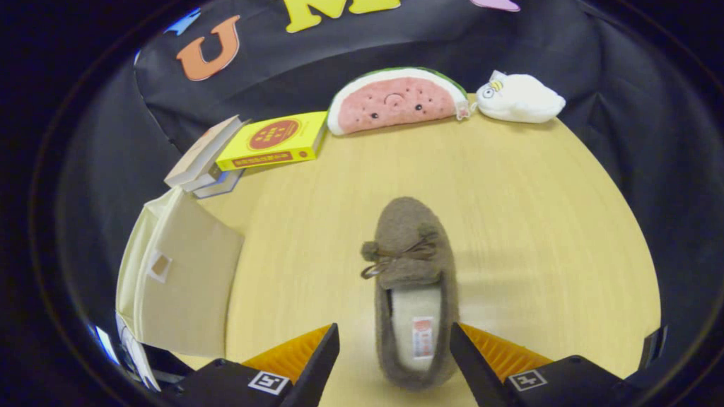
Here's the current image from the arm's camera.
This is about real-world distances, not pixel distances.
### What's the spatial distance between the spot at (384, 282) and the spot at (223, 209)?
18.5 in

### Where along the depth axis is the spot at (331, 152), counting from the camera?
19.7 in

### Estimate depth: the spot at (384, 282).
7.5 in

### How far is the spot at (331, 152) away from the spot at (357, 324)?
15.9 in

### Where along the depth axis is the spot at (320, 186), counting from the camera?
16.8 in

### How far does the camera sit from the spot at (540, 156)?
13.5 in

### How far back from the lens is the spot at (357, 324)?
8.9 in

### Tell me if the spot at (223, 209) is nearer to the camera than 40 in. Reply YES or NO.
YES

